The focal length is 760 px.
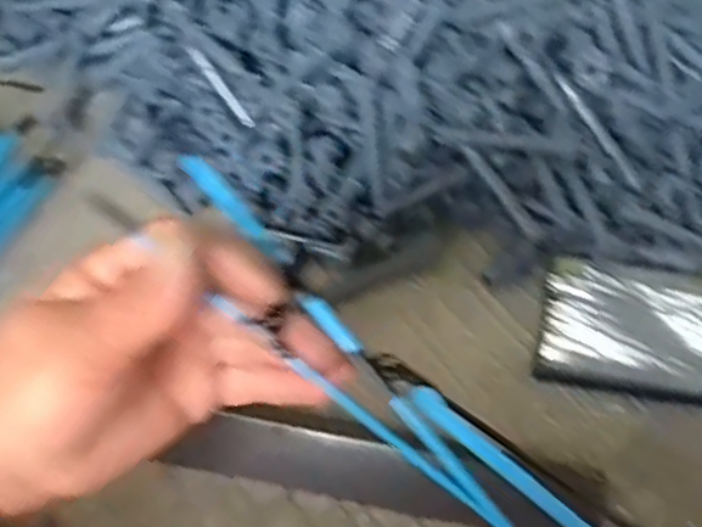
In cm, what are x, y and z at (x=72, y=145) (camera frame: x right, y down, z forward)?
(-21.1, -8.6, 62.3)

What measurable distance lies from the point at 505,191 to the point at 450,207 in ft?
0.130

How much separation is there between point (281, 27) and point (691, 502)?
0.428 meters

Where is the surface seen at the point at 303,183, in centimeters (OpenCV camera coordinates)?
(-3.0, -5.2, 53.8)

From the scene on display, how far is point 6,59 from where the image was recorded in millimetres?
690

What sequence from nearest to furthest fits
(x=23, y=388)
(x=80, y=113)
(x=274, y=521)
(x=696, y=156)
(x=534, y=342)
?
(x=23, y=388) < (x=274, y=521) < (x=534, y=342) < (x=696, y=156) < (x=80, y=113)

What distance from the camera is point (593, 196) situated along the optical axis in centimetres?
51.0

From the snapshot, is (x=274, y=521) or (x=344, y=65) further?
(x=344, y=65)

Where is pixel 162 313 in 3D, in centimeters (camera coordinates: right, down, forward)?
(-5.9, 1.7, 24.9)

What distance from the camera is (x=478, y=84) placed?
1.753 feet

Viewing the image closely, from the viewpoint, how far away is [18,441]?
0.836 ft

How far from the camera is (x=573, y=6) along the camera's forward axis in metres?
0.570

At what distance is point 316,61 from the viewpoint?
569mm

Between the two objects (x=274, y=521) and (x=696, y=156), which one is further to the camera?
(x=696, y=156)

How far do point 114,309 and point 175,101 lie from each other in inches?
14.60

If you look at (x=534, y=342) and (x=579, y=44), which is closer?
(x=534, y=342)

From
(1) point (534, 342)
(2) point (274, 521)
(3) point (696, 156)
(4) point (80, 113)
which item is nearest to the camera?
(2) point (274, 521)

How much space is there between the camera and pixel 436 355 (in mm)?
447

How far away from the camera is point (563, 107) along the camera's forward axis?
54.3 centimetres

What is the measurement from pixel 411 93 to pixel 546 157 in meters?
0.101

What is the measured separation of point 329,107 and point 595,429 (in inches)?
11.02

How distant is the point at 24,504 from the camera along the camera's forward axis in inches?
10.67

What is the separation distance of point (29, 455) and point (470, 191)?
0.354m
